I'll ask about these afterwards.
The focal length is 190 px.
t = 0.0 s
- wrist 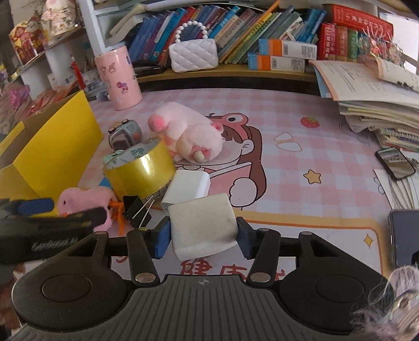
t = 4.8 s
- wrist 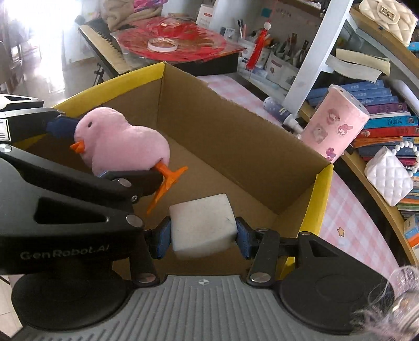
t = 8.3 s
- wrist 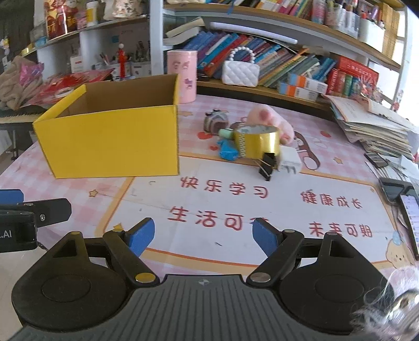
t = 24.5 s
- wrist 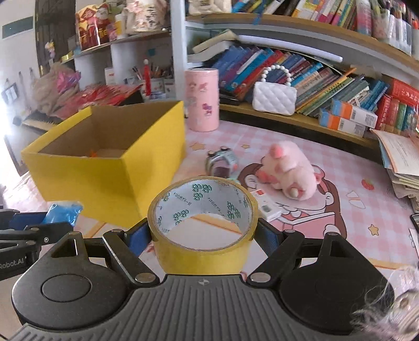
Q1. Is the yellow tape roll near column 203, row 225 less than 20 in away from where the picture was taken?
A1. yes

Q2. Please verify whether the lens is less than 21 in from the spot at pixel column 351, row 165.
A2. yes

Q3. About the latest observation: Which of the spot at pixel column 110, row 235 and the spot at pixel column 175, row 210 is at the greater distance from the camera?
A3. The spot at pixel column 175, row 210 lies farther out.

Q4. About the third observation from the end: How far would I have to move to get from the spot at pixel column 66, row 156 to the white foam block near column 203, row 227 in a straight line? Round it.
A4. Looks like 6 in.

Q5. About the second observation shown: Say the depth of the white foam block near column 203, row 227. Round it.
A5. It's roughly 5 in from the lens.

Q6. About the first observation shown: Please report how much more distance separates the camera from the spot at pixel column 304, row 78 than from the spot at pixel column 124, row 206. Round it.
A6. Around 8 in deeper.

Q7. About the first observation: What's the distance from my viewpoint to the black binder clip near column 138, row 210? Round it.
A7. It's about 8 in away.

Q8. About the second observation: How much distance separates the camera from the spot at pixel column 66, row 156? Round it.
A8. Close to 6 in.

